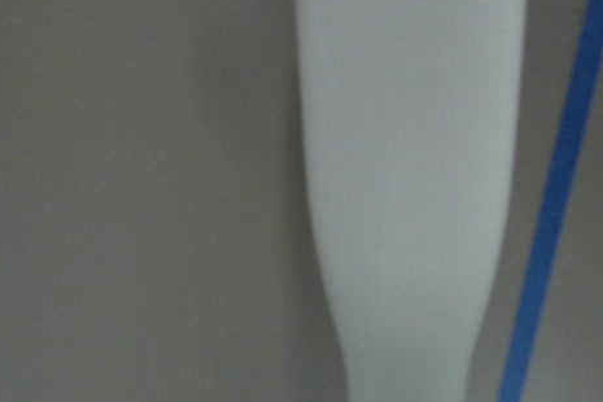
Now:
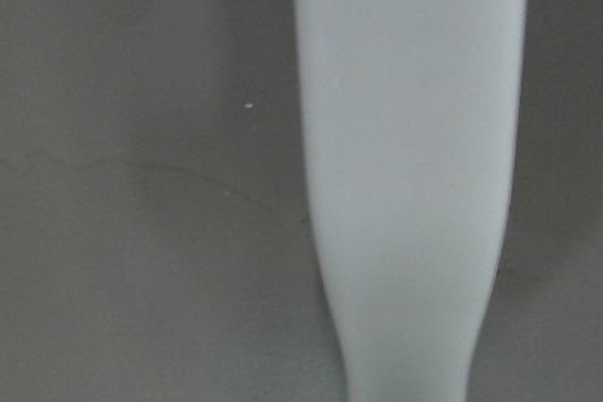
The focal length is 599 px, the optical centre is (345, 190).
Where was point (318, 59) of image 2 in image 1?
moved
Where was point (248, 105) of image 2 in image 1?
out of view
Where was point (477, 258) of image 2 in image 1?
moved
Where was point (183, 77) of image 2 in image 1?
out of view
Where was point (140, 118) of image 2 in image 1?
out of view
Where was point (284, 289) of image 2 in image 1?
out of view
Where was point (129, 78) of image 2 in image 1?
out of view
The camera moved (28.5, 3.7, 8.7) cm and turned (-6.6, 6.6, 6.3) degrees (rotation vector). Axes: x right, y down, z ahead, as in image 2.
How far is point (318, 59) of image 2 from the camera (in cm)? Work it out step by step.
Same point in image 1: it moved, so can't triangulate
Depth by eye ≈ 14.9 cm
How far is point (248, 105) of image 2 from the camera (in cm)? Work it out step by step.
Same point in image 1: out of view, so can't triangulate
Depth by eye ≈ 16.9 cm
